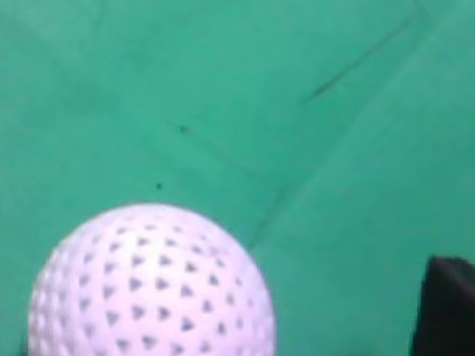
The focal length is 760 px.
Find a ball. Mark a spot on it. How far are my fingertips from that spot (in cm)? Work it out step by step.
Where the fingertips would meet: pixel (169, 315), depth ≈ 12.0 cm
Ball: pixel (153, 327), depth ≈ 10.7 cm
Ahead = object depth − fingertip depth = 10.7 − 12.0 = -1.3 cm
Right of the fingertips ≈ -0.3 cm
Down from the fingertips ≈ -0.2 cm
Straight-line distance = √(ahead² + right² + down²) = √((-1.3)² + (-0.3)² + (-0.2)²) = 1.3 cm
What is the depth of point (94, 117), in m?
0.148
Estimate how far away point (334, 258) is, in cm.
15.3
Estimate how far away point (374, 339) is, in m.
0.153
